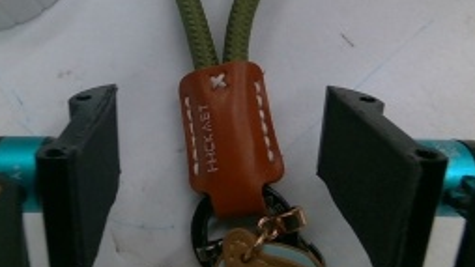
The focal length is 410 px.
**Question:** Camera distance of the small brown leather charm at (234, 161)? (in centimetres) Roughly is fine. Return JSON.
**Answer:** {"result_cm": 10}

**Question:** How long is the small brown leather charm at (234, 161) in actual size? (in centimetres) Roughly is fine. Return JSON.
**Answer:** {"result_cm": 4}

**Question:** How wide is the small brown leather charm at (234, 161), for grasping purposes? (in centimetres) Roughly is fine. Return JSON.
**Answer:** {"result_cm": 2}

